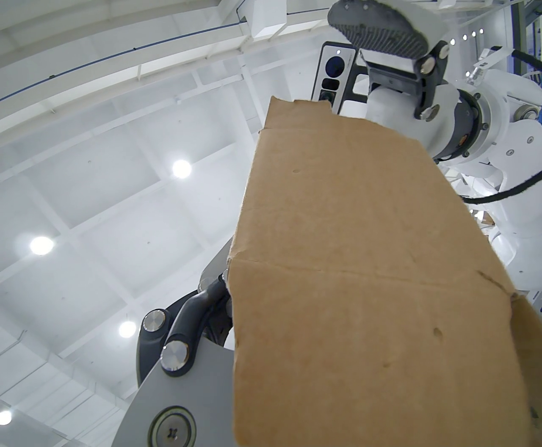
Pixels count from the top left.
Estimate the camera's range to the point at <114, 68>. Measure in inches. Close to 111.2 in.
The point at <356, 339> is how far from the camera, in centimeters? 5.1 cm or so.
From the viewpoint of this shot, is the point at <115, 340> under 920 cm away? yes
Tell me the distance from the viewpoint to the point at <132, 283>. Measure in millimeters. The point at <132, 283> sits about 4200 mm away.
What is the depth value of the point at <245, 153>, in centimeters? I'd estimate 419.0 cm.
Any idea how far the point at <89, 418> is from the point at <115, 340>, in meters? 2.149 m
